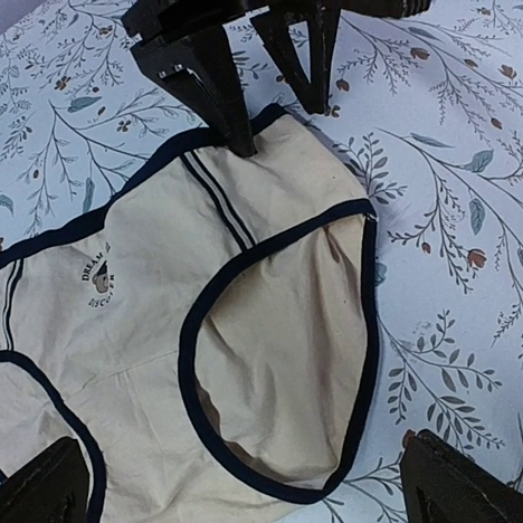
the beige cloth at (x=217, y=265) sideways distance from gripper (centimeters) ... 1.2 left
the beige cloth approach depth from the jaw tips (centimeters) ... 11.0
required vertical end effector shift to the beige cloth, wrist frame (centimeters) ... 0.6 up
